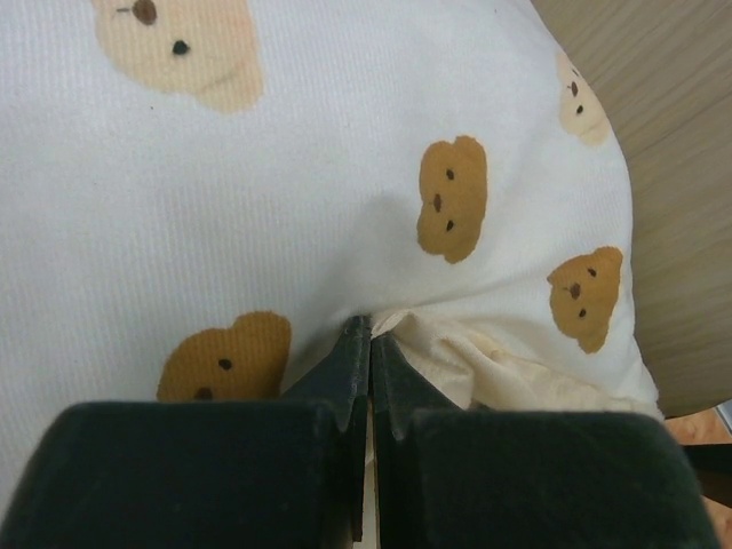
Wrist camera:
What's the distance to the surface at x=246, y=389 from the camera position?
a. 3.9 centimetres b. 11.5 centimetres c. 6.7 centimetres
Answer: b
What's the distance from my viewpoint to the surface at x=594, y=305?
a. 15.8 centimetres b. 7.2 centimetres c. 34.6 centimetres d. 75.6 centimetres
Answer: a
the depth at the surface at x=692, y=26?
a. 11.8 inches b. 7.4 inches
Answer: b
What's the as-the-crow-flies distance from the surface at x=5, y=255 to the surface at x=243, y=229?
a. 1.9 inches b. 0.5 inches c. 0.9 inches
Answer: a
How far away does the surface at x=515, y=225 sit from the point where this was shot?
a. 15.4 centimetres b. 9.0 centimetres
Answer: a
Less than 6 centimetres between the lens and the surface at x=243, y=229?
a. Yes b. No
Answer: b
